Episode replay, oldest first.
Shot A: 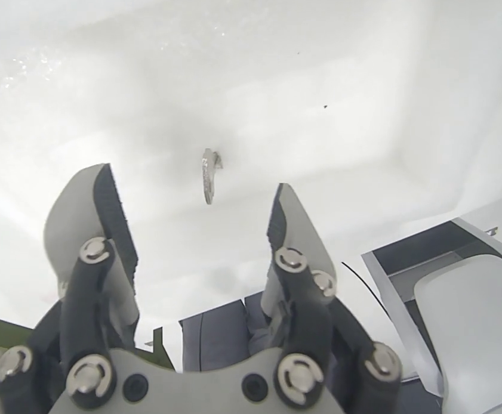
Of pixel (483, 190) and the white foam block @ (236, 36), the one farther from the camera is pixel (483, 190).
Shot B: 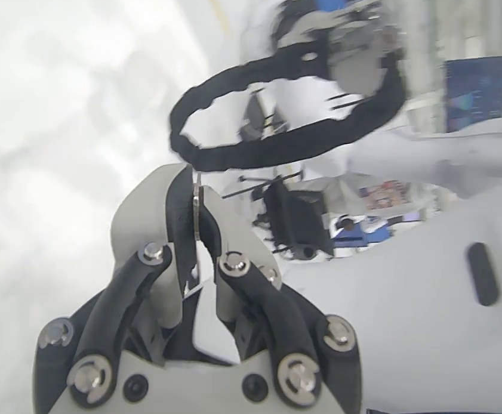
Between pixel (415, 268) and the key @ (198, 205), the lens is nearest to the key @ (198, 205).
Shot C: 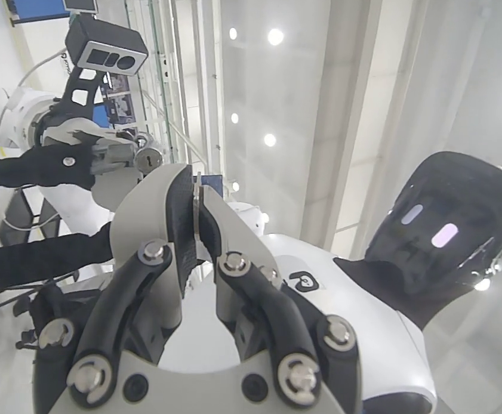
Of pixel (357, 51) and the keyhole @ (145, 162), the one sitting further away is pixel (357, 51).
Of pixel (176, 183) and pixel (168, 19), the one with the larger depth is pixel (168, 19).
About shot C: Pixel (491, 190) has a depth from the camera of 40.8 cm.
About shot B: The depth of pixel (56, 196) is 28.9 cm.
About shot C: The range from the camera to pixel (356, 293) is 38.7 cm.
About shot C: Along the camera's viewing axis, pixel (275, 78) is 496.0 cm out.
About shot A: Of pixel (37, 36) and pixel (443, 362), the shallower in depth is pixel (37, 36).
